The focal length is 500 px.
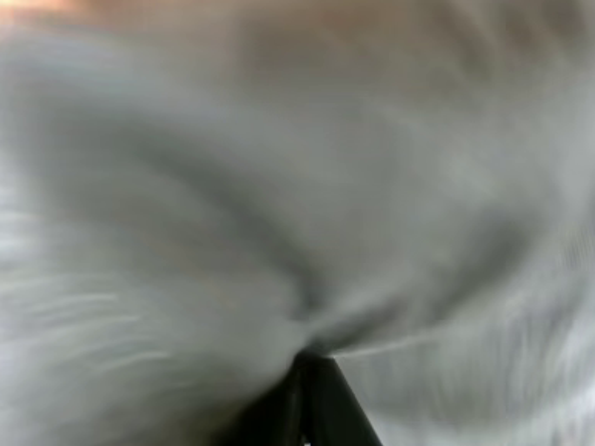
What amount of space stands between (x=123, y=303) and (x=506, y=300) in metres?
0.09

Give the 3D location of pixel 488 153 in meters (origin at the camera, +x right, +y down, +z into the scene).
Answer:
(0.042, -0.015, 0.108)

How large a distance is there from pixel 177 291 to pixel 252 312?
1.6 cm

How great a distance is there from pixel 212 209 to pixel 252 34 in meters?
0.03

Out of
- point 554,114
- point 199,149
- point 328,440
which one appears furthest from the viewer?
point 554,114

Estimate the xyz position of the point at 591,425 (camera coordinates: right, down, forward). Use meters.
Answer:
(0.098, 0.067, 0.164)

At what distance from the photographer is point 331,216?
10.0 cm

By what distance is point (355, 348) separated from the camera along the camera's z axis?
0.378 feet

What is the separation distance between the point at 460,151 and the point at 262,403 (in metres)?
0.07

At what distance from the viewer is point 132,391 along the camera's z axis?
97mm

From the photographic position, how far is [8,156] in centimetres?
7.6

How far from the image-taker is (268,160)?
9.1 centimetres

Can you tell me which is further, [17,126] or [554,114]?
[554,114]

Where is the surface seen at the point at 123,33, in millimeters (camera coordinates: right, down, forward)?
(-26, -29, 75)

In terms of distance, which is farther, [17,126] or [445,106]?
[445,106]

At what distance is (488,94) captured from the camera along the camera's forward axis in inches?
4.02

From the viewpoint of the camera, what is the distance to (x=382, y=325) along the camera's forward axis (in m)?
0.12

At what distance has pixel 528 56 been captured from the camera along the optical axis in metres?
0.10

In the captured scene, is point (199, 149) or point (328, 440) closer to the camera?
point (328, 440)

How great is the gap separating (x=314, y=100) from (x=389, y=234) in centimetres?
3.4

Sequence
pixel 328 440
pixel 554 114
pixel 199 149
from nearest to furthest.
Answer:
pixel 328 440
pixel 199 149
pixel 554 114

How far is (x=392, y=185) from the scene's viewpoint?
0.10m
